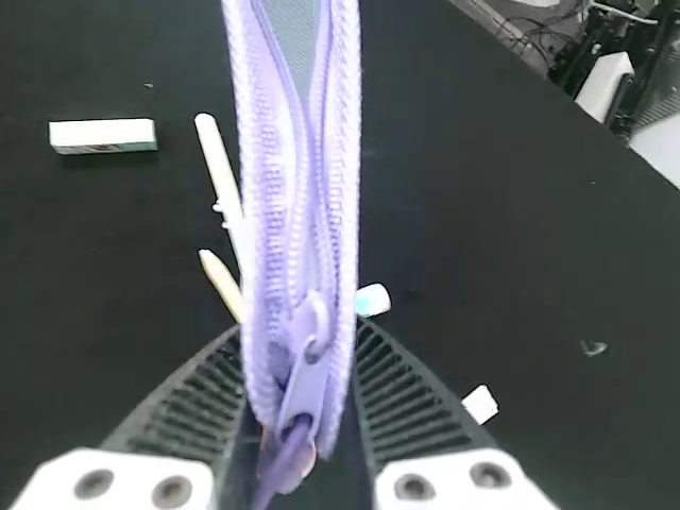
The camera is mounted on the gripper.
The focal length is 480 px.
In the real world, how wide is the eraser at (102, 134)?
Maybe 0.022 m.
